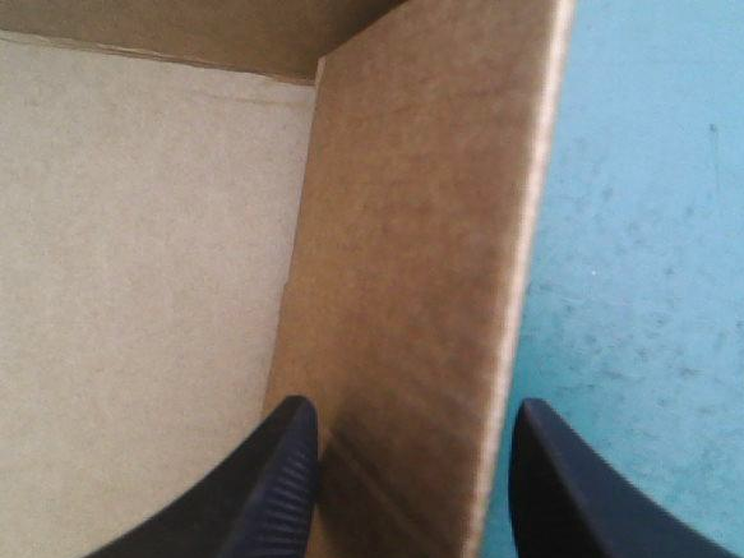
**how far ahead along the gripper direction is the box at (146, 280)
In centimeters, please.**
8 centimeters.

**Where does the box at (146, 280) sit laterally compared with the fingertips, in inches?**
3 inches to the left.

